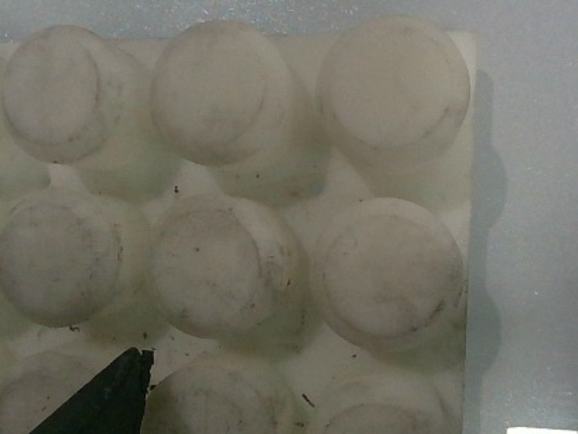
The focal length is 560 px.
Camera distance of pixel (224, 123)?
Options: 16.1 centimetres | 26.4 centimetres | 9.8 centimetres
9.8 centimetres
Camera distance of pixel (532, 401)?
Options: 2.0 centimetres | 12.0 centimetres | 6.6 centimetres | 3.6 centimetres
12.0 centimetres
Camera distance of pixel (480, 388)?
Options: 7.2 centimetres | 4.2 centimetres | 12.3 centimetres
12.3 centimetres
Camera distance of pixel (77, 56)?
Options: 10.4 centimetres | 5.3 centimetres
10.4 centimetres
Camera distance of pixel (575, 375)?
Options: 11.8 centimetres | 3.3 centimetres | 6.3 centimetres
11.8 centimetres
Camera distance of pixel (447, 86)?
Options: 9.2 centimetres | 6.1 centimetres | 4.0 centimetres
9.2 centimetres
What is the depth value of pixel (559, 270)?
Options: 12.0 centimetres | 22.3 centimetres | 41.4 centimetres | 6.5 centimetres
12.0 centimetres
